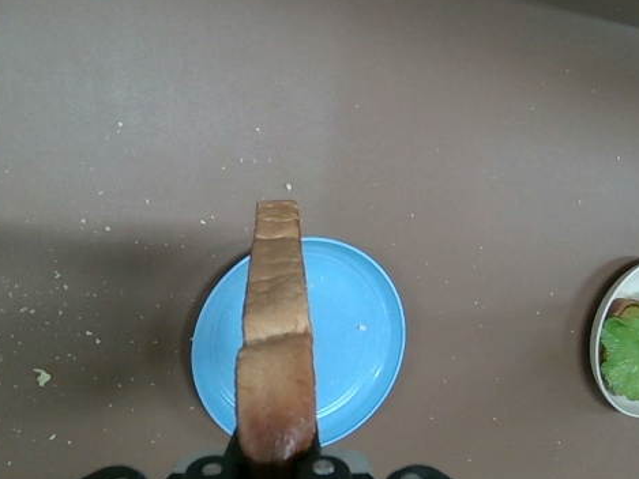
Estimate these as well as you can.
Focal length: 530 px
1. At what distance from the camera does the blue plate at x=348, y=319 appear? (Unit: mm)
about 501 millimeters
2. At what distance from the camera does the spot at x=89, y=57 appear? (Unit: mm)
about 397 millimeters
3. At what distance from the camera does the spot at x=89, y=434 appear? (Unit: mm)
about 437 millimeters
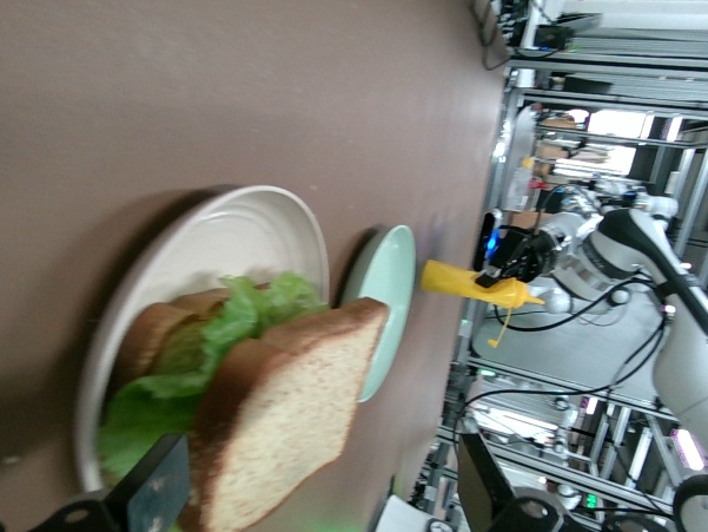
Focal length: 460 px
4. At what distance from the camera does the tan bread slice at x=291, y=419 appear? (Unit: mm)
about 219 millimeters
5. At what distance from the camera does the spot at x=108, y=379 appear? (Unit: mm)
about 191 millimeters
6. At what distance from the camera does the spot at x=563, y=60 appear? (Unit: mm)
about 1237 millimeters
